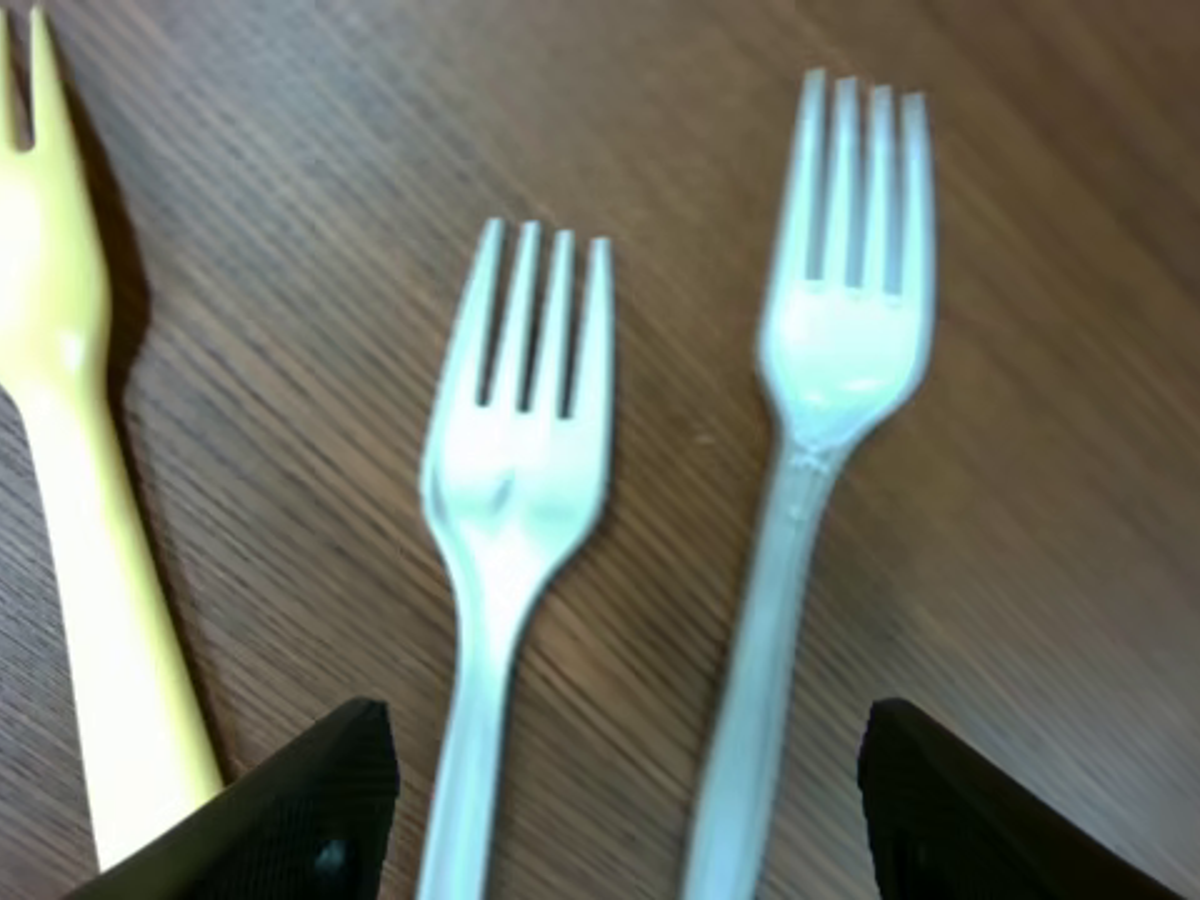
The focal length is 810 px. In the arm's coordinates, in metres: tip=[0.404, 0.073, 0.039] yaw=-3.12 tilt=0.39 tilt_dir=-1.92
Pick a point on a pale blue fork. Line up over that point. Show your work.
Pale blue fork: at (506, 503)
Spot straight below the gripper: (589, 612)
Error right in the picture ≈ -0.015 m
Error up in the picture ≈ 0.022 m
Picture right, in the arm's axes = (cos(yaw), sin(yaw)) = (cos(-3.12), sin(-3.12)) = (-1.000, -0.022)
Picture up, in the arm's axes = (-sin(yaw), cos(yaw)) = (0.022, -1.000)
Move = error right · picture right + error up · picture up = -0.015 · (-1.000, -0.022) + 0.022 · (0.022, -1.000) = (0.015, -0.022) m
Target = tip + move = (0.404, 0.073) + (0.015, -0.022) = (0.419, 0.051) m
Length of the move = √(0.015² + (-0.022)²) = 0.027 m
Already lined up (within 0.02 m)? 0.027 ≥ 0.02, so no
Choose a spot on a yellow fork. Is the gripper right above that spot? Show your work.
Yellow fork: at (48, 426)
Spot straight below the gripper: (589, 612)
Error right in the picture ≈ -0.084 m
Error up in the picture ≈ 0.034 m
Picture right, in the arm's axes = (cos(yaw), sin(yaw)) = (cos(-3.12), sin(-3.12)) = (-1.000, -0.022)
Picture up, in the arm's axes = (-sin(yaw), cos(yaw)) = (0.022, -1.000)
Move = error right · picture right + error up · picture up = -0.084 · (-1.000, -0.022) + 0.034 · (0.022, -1.000) = (0.085, -0.032) m
Target = tip + move = (0.404, 0.073) + (0.085, -0.032) = (0.489, 0.041) m
Length of the move = √(0.085² + (-0.032)²) = 0.091 m
Lined up (within 0.02 m)? 0.091 ≥ 0.02, so no
